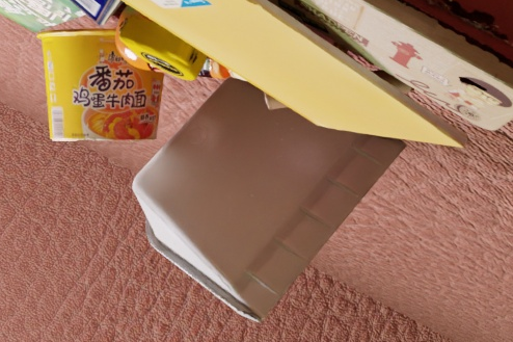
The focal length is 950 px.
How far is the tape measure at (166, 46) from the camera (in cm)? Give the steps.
Opposite edges: (118, 24), (200, 74)
Actual size ≈ 7.0 cm
Size in the image = √((200 − 118)² + (74 − 24)²) = 96 px
Depth = focal length × actual size ÷ size in the image = 950 × 7.0 ÷ 96 = 69.3 cm
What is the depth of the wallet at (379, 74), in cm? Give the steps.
Opposite edges: (264, 98), (401, 81)
Actual size ≈ 10.2 cm
Size in the image = √((401 − 264)² + (98 − 81)²) = 138 px
Depth = focal length × actual size ÷ size in the image = 950 × 10.2 ÷ 138 = 70.2 cm
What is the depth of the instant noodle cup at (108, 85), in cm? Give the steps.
Opposite edges: (44, 83), (163, 83)
Actual size ≈ 12.0 cm
Size in the image = 163 − 44 = 119 px
Depth = focal length × actual size ÷ size in the image = 950 × 12.0 ÷ 119 = 95.8 cm
